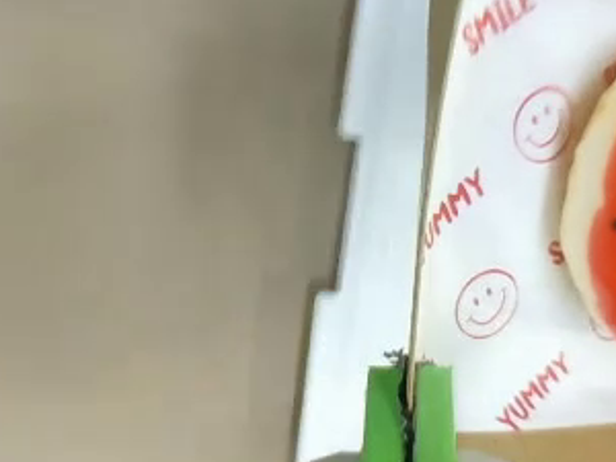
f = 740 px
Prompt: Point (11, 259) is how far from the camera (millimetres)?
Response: about 431 mm

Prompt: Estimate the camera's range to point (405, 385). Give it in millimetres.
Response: about 137 mm

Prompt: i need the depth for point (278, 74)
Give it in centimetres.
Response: about 44.3 cm

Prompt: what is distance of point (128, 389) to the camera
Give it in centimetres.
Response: about 47.4 cm

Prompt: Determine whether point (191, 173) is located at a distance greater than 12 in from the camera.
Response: yes

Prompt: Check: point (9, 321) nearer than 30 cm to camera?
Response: no

